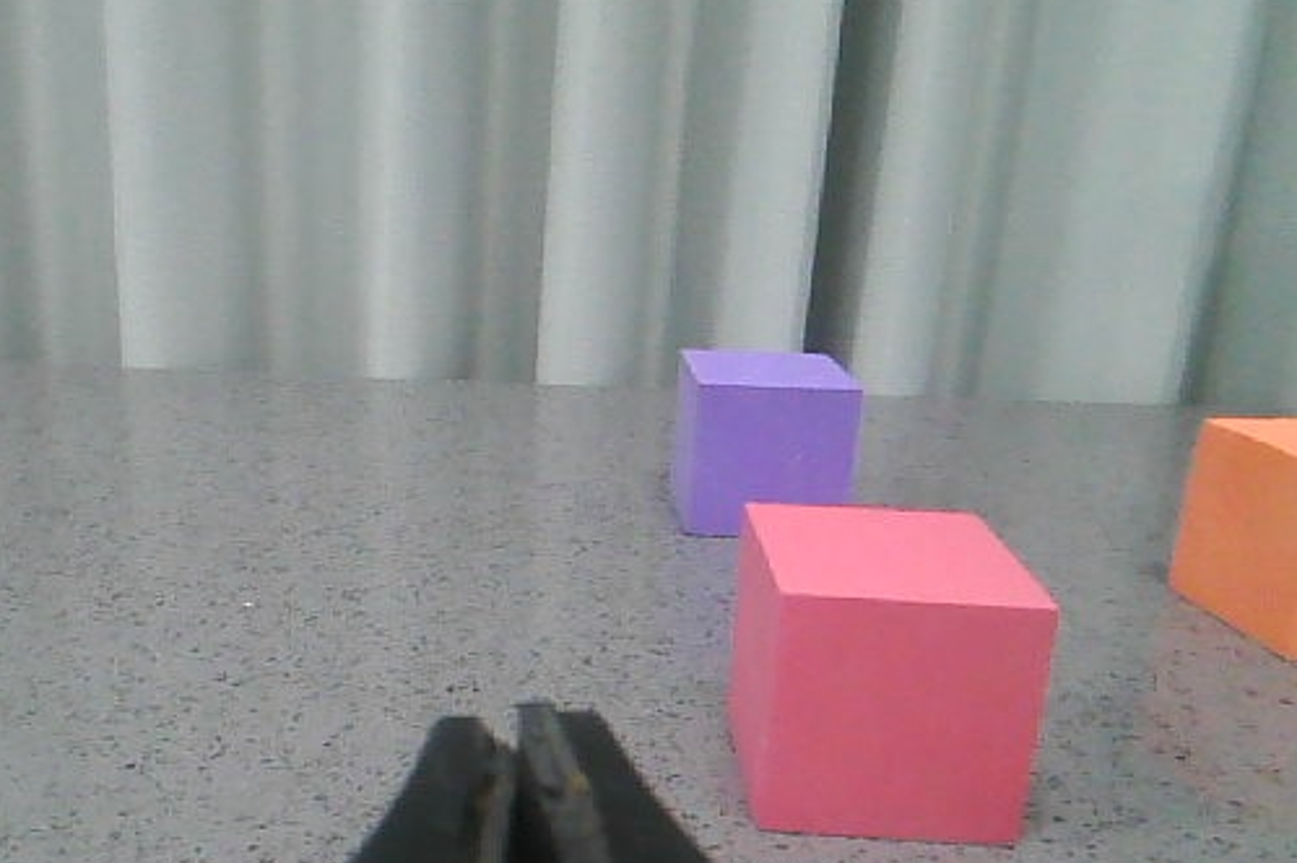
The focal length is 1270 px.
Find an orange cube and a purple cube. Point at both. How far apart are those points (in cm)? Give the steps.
Orange cube: at (1269, 528), depth ≈ 40.8 cm
Purple cube: at (765, 437), depth ≈ 47.4 cm
Gap across the image ≈ 15.0 cm
Depth gap = 47.4 - 40.8 = 6.6 cm
Distance = √(gap across the image² + depth gap²) = √(15.0² + 6.6²) = 16.4 cm
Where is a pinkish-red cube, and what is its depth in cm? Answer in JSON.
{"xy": [892, 666], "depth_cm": 28.4}
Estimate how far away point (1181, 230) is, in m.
0.683
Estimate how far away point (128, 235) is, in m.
0.683
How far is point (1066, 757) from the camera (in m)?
0.338
